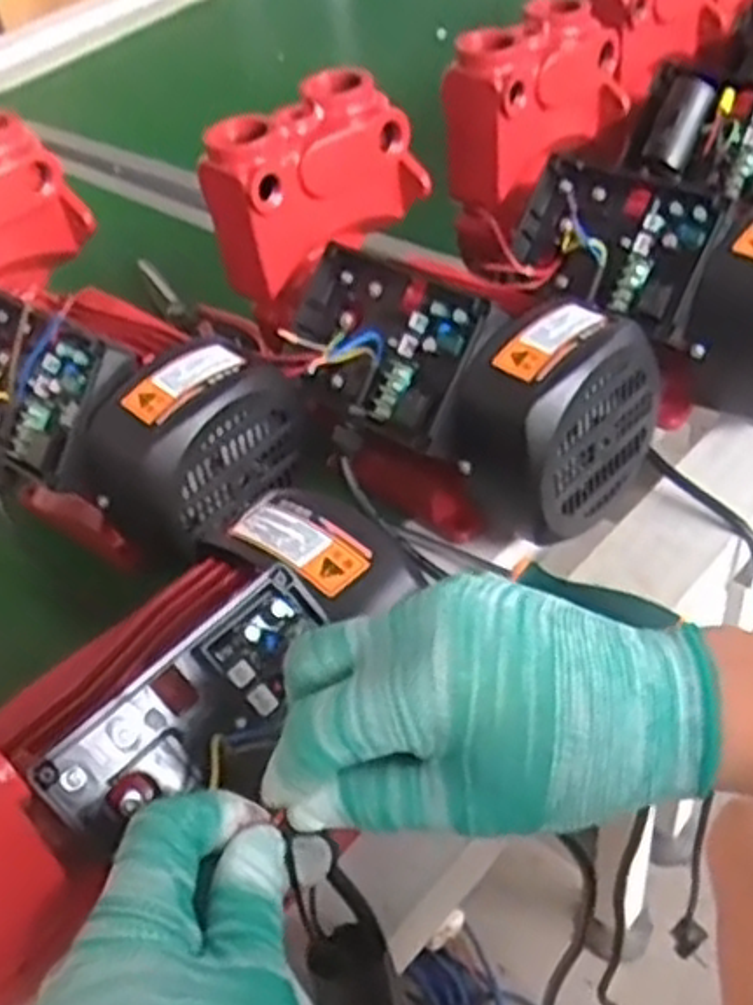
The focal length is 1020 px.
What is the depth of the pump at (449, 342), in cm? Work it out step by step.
Edge pixels: (204, 132), (608, 510)
Actual size ~ 32.0 cm
Size in pixels = sqrt((608 - 204)**2 + (510 - 132)**2) = 553 px
Distance from the camera = focal length * actual size / size in pixels = 1020 * 32.0 / 553 = 59.0 cm
